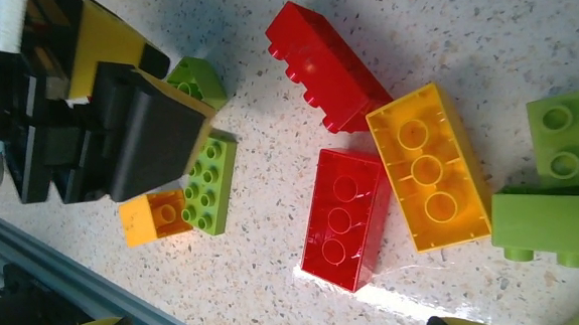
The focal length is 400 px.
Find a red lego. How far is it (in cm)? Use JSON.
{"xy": [342, 86], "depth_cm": 16.8}
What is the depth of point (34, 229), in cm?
46.4
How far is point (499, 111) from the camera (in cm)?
16.1
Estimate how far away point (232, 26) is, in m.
0.242
